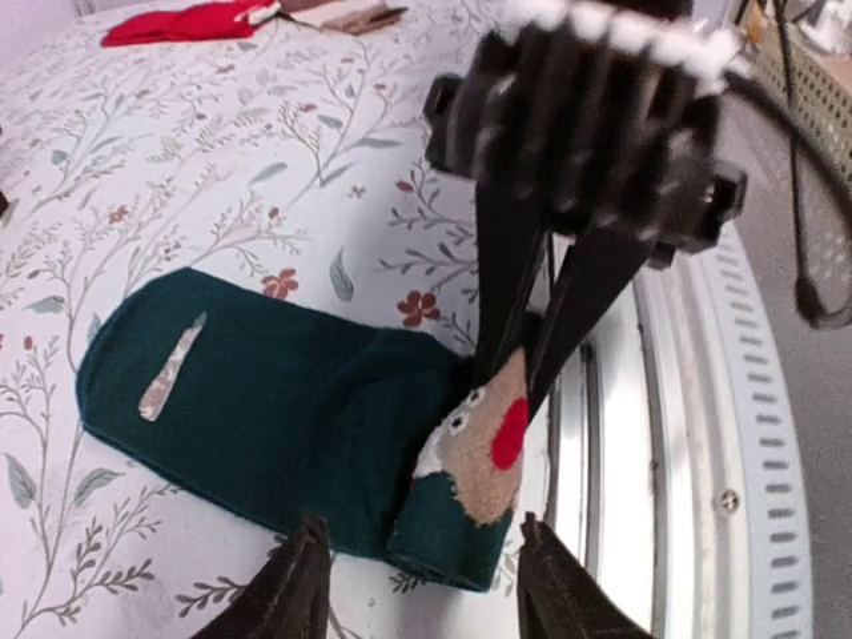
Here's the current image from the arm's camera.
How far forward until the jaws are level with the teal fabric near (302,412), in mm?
approx. 63 mm
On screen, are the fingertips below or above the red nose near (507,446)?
below
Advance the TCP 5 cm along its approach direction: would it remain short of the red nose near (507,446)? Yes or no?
no
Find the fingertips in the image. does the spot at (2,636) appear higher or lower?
lower
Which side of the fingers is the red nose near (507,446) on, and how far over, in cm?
right: 2.4 cm
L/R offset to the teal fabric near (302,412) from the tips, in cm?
left: 4.3 cm
